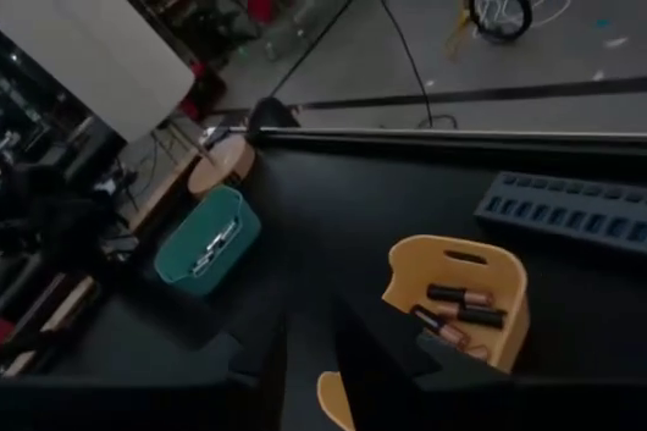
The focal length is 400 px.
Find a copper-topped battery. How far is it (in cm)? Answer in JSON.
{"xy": [460, 294], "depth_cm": 31.2}
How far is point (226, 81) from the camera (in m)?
4.187
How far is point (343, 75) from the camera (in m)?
2.618
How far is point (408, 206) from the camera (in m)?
0.428
